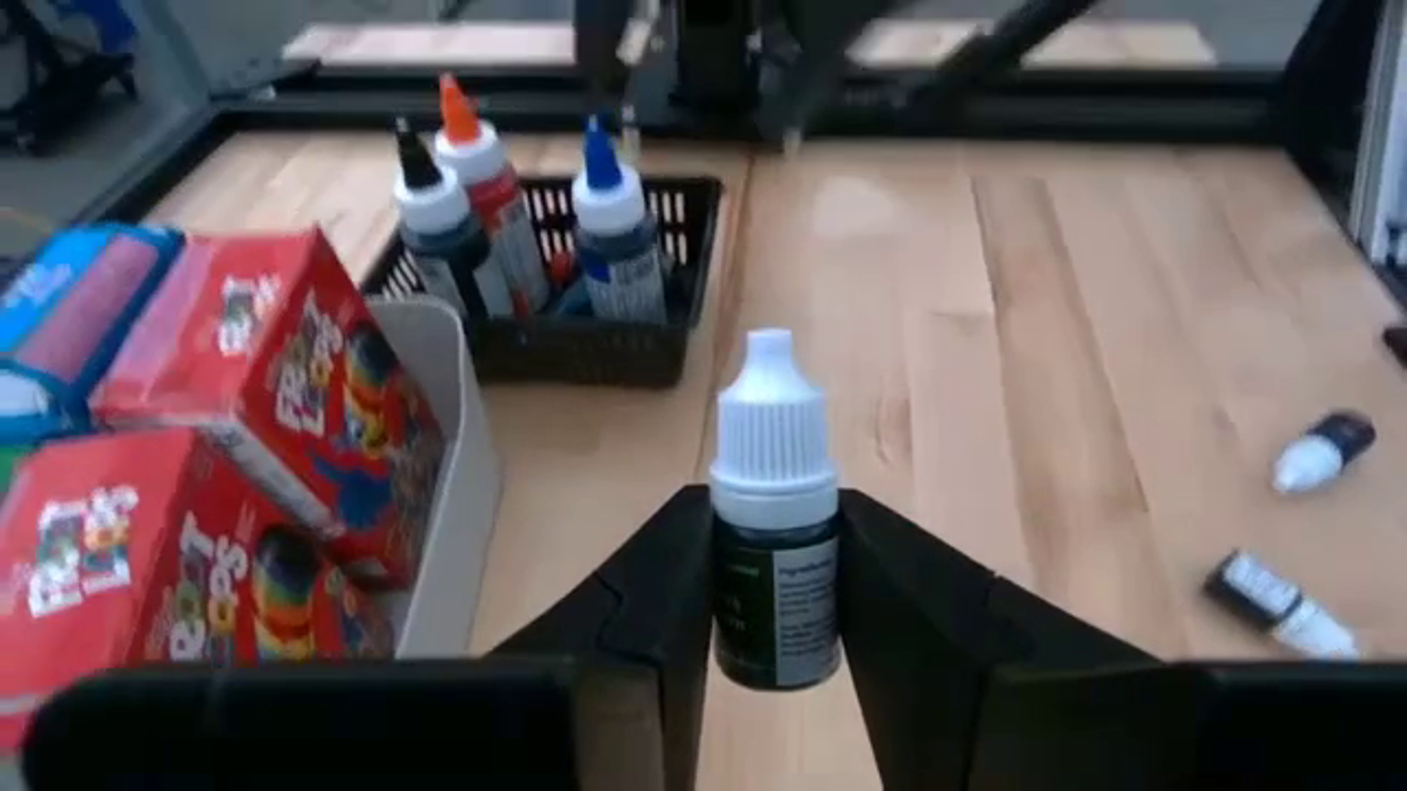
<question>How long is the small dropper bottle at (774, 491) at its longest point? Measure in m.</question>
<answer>Roughly 0.049 m.</answer>
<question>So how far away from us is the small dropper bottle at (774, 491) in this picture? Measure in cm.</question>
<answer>Roughly 9.4 cm.</answer>
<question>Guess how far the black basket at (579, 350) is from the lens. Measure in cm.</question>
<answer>Roughly 31.5 cm.</answer>
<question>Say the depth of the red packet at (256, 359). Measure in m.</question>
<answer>Roughly 0.196 m.</answer>
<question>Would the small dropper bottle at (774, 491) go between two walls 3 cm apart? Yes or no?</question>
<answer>Yes.</answer>
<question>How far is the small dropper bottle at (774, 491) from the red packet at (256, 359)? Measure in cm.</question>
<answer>Roughly 17.0 cm.</answer>
